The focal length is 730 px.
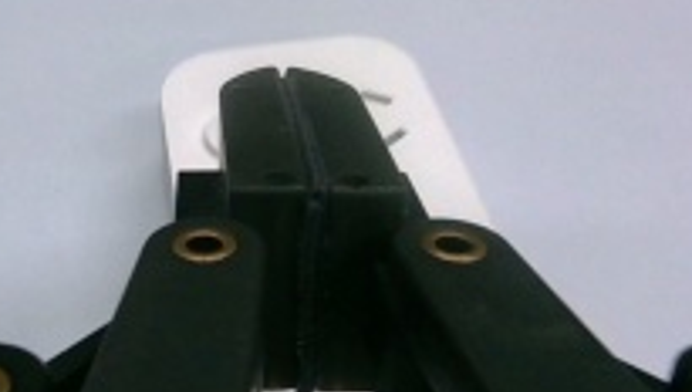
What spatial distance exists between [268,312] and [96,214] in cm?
12.3

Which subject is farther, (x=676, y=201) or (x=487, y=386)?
(x=676, y=201)

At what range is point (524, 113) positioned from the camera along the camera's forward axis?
0.233 m

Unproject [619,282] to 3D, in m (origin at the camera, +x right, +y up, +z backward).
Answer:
(0.067, -0.021, -0.198)

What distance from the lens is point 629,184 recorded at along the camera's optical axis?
21.9 cm

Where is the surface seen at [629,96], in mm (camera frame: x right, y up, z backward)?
(86, 31, -242)

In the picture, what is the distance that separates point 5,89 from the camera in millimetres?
216

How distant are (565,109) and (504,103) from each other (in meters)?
0.018

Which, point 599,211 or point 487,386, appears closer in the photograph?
point 487,386

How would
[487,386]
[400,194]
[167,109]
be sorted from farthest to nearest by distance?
[167,109] → [400,194] → [487,386]

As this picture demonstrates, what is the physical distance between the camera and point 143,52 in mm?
233

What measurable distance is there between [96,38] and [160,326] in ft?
0.642

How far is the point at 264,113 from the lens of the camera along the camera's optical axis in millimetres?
93

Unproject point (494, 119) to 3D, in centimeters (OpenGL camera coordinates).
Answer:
(4.4, 2.3, -23.0)

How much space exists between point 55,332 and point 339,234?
0.115 m

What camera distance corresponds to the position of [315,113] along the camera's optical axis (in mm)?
94

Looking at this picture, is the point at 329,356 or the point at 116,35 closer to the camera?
the point at 329,356

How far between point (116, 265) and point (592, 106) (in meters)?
0.151

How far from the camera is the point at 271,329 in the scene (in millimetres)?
84

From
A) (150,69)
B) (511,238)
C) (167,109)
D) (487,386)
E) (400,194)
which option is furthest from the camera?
(150,69)

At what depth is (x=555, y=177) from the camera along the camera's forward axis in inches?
8.56

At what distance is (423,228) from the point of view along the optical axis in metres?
0.081

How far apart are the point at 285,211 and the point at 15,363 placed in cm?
3.2
